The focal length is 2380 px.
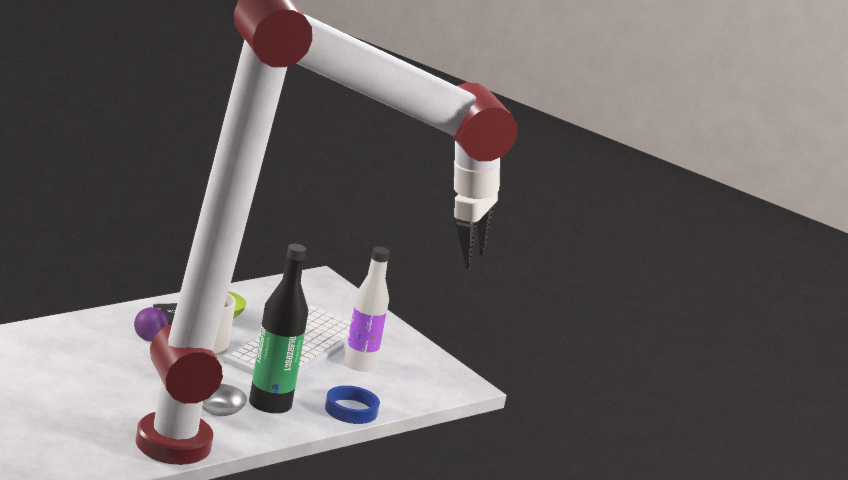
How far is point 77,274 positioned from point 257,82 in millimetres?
2334

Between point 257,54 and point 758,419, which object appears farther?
point 758,419

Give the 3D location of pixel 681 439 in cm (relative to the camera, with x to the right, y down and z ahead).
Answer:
(61.3, 47.5, 566.0)

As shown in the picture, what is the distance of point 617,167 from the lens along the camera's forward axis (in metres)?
7.187

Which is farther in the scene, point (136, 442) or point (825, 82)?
point (825, 82)

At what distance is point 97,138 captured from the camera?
263.13 inches

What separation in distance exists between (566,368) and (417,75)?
2.240 m

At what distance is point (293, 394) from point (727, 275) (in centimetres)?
270.2

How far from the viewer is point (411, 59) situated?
25.365 feet

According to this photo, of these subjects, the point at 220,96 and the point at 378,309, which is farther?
the point at 220,96

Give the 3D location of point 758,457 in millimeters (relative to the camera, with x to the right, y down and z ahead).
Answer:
(794, 517, 5647)

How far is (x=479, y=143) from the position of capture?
3818mm

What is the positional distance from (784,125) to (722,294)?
2.643 ft

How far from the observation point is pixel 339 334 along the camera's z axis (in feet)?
14.381

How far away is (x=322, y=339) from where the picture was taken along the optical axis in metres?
4.353

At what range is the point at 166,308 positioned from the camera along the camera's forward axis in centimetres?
433.5

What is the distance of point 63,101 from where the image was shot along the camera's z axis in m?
6.885
